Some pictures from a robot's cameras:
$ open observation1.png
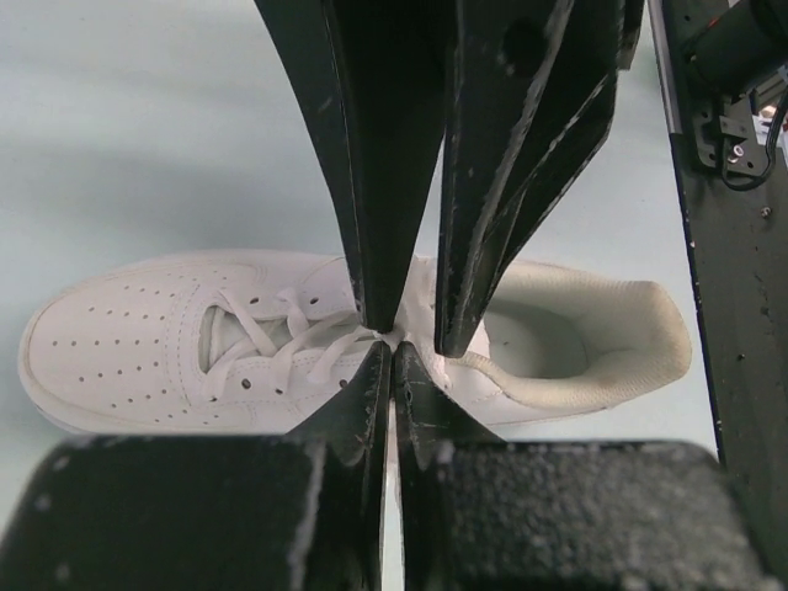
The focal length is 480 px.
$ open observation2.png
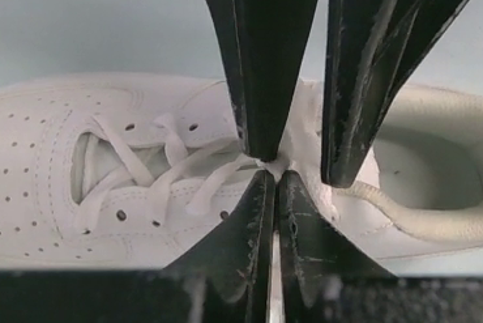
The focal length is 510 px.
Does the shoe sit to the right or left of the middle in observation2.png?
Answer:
Right.
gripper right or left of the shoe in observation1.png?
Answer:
Left.
